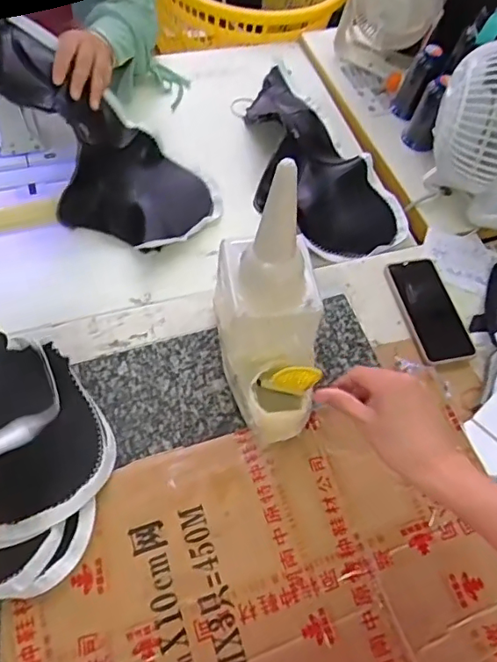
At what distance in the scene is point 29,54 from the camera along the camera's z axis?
27.48 inches

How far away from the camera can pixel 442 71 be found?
2.769ft

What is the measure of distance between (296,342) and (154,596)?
29.1 cm

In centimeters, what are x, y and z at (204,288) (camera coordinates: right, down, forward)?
(-6.2, -6.0, 74.7)

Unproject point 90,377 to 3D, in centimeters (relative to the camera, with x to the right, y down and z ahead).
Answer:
(-18.7, 5.4, 64.0)

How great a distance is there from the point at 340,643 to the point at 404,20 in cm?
93.4

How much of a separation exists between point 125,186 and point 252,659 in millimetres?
617

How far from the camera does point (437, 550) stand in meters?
0.586

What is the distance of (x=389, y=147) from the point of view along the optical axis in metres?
0.895

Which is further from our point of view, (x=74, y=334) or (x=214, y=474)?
(x=74, y=334)

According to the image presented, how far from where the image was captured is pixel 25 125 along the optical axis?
785mm

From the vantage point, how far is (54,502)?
54.3 cm

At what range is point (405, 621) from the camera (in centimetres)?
55.8

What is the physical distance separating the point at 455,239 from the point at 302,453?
1.360 ft

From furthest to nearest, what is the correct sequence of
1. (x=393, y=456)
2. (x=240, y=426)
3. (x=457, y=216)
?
(x=457, y=216)
(x=240, y=426)
(x=393, y=456)

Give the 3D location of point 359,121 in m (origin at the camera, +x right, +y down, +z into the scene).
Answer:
(0.193, -0.365, 0.932)

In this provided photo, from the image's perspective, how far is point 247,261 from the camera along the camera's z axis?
0.575 m

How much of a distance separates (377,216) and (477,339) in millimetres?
241

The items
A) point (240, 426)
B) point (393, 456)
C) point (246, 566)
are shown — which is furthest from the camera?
point (240, 426)

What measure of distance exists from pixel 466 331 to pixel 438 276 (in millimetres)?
90

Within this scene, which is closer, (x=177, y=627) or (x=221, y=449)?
(x=177, y=627)

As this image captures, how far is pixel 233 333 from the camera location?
591 mm

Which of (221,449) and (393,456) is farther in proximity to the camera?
(221,449)
